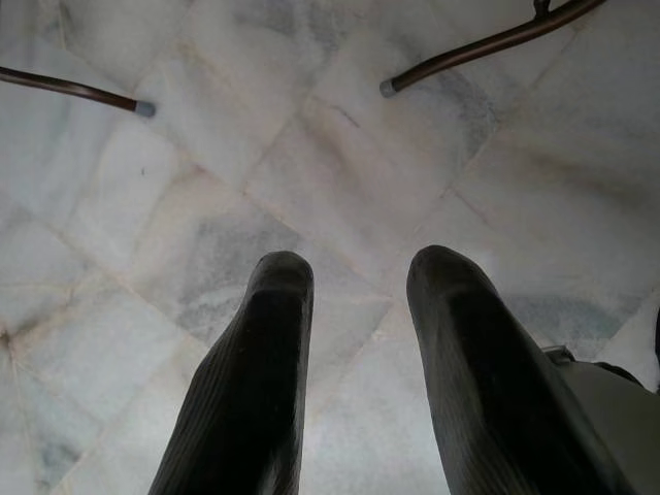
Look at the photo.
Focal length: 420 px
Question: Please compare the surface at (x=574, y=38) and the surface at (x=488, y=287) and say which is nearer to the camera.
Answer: The surface at (x=488, y=287) is nearer.

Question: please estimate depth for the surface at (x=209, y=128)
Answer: Roughly 717mm.

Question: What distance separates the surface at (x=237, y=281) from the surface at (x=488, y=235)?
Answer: ~405mm

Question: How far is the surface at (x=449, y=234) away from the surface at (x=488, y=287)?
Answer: Close to 551mm.

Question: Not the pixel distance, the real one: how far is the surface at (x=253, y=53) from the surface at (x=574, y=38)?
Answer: About 508mm, straight-line.

